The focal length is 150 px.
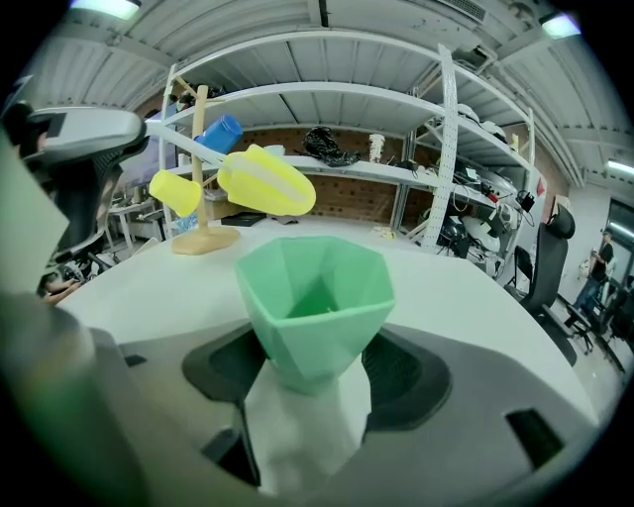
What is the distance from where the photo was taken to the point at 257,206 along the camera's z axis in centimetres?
13.7

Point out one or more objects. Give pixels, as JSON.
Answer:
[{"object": "green faceted cup", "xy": [314, 288]}]

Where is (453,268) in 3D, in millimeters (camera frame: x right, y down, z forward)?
(320, 46, 275)

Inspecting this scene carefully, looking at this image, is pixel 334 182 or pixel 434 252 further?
pixel 334 182

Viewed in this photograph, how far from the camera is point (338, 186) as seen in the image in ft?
4.488

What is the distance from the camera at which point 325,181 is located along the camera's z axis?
136.3cm

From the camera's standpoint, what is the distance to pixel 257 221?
3.440ft

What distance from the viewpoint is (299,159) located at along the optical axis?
71.7 centimetres

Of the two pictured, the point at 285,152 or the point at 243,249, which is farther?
the point at 285,152

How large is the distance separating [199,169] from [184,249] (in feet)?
0.539

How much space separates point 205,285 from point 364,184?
1465mm

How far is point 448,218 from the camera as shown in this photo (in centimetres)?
87.8

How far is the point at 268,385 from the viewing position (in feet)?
0.264

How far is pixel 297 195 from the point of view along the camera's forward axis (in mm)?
135

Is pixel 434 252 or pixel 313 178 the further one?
pixel 313 178

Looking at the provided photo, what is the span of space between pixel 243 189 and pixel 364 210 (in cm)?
145.1

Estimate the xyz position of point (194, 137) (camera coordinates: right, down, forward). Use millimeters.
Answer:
(-240, -223, 206)

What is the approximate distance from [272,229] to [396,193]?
1.148 meters
